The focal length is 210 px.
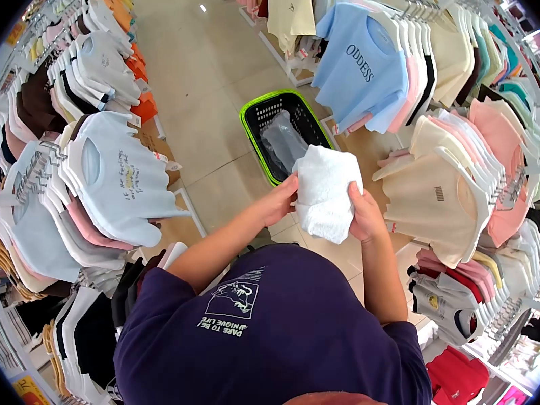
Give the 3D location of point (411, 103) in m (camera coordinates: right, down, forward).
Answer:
(0.424, -0.305, 0.464)

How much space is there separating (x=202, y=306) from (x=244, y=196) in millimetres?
1210

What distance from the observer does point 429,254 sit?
30.01 inches

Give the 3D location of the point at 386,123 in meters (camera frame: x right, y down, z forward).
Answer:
(0.382, -0.262, 0.567)

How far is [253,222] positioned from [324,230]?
14.4 centimetres

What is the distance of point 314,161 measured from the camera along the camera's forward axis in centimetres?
38.7

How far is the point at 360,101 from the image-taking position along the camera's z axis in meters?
0.643

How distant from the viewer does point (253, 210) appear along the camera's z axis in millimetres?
413

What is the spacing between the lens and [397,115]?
0.515m

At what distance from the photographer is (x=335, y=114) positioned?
87.9 cm

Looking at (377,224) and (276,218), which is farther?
(276,218)

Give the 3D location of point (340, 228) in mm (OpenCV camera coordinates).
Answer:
(135, 49, 377)

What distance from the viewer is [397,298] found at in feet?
1.120

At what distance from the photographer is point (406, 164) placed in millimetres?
654

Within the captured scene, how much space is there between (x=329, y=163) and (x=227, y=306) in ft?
0.946

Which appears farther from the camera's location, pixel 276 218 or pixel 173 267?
pixel 276 218

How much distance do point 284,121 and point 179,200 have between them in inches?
34.01

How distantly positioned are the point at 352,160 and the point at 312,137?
32.54 inches

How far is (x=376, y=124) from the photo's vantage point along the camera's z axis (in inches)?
23.15

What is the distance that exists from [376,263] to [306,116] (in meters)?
0.925
